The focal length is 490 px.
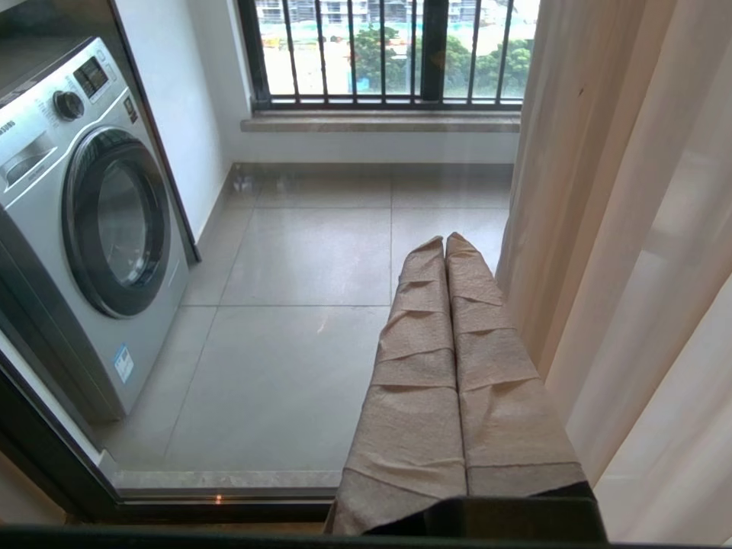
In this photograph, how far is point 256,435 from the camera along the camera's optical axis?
4.321ft

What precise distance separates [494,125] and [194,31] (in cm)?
118.9

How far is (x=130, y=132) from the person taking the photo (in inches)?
51.15

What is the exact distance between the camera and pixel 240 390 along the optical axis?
141.5 cm

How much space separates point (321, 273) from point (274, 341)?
31.8 centimetres

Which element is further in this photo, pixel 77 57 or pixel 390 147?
pixel 390 147

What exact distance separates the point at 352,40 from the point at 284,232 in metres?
0.792

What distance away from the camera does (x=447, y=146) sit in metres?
2.064

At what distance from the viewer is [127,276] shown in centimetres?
128.6

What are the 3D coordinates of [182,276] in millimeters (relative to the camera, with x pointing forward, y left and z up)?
(1663, 599, -8)

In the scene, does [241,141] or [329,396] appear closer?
[329,396]

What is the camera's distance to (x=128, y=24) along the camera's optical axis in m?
1.360

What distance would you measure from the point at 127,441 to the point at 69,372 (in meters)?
0.267

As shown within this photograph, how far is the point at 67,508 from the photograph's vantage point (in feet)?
3.557

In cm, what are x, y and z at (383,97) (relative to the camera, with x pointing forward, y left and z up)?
(204.7, -8.3, 74.2)

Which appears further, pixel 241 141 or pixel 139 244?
pixel 241 141

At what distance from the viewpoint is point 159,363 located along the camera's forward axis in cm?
149.0

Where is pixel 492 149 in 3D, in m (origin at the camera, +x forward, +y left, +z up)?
(2.057, -0.551, 0.534)

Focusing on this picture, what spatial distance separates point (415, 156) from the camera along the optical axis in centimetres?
210.2

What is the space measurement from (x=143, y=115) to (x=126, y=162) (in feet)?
0.654

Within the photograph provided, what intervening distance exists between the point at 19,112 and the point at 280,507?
970mm
